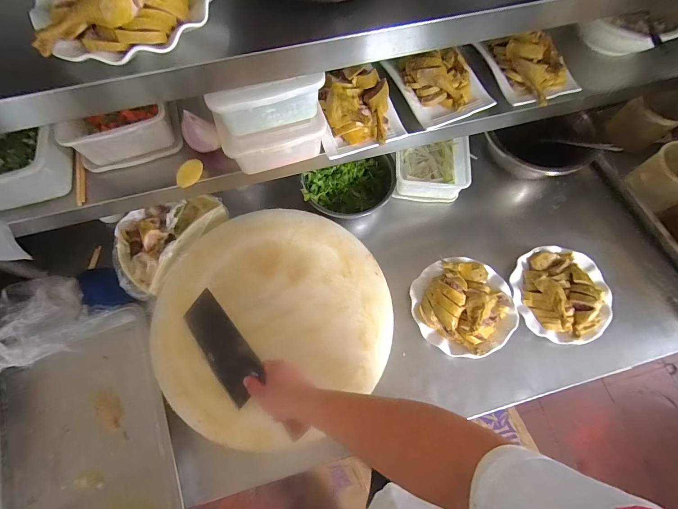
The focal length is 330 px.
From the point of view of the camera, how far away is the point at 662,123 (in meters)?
0.754

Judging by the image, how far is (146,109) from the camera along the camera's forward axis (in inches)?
23.87

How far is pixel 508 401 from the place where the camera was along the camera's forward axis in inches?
26.36

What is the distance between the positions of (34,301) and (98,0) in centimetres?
62.7

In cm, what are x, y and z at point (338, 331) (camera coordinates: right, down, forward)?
(-0.1, 15.1, 65.0)

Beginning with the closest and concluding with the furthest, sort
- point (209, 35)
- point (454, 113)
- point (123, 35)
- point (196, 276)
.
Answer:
1. point (123, 35)
2. point (209, 35)
3. point (454, 113)
4. point (196, 276)

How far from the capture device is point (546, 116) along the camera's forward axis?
855mm

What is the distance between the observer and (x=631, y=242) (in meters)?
0.824

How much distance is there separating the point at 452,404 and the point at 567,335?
0.922 feet

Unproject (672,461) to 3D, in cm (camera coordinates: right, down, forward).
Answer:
(118.9, 73.6, 118.6)

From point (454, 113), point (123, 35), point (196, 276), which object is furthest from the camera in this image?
point (196, 276)

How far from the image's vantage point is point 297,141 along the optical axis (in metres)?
0.542

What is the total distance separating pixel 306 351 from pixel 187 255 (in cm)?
32.1

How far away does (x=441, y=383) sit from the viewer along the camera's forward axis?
26.46 inches

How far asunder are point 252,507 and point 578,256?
4.369ft

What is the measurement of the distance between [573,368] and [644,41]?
2.067 ft

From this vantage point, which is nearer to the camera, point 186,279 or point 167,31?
point 167,31

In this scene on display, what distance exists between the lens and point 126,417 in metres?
0.646

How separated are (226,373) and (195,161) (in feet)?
1.232

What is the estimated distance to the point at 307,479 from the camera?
1.311 metres

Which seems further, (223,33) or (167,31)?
(223,33)

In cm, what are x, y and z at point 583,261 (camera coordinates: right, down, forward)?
(54.6, 1.5, 74.4)
